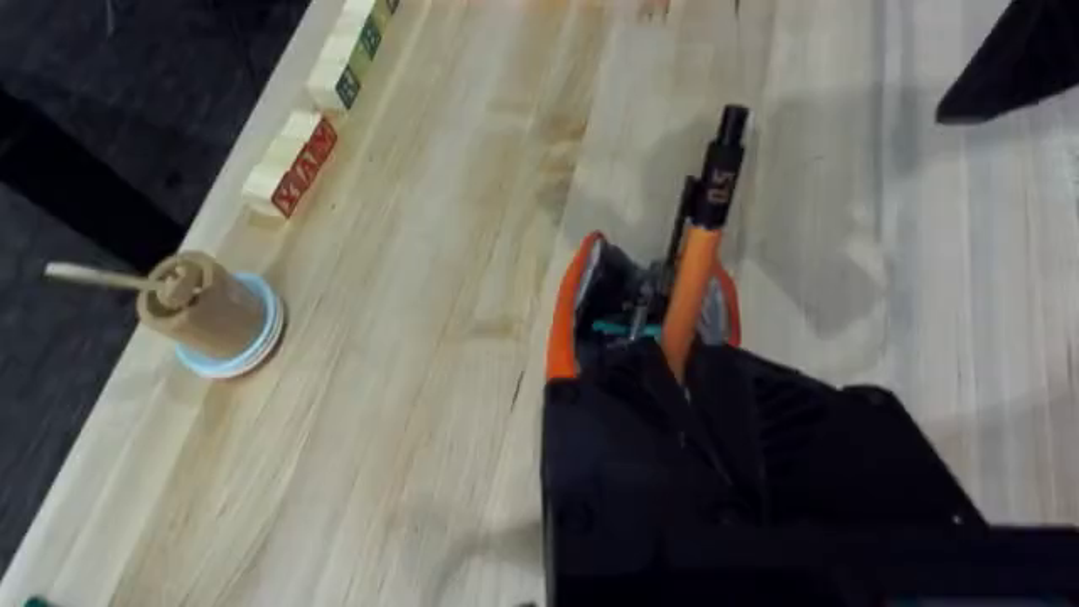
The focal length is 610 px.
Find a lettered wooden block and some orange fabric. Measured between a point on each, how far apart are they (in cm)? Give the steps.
Lettered wooden block: pixel (279, 182), depth ~ 49.3 cm
Orange fabric: pixel (560, 339), depth ~ 33.3 cm
Difference in the image plane ~ 24.9 cm
Depth difference = 49.3 - 33.3 = 16.0 cm
Total distance = sqrt(difference in the image plane**2 + depth difference**2) = sqrt(24.9**2 + 16.0**2) = 29.6 cm
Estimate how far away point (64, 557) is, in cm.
41.7
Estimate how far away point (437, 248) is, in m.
0.478
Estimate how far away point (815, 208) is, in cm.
44.7
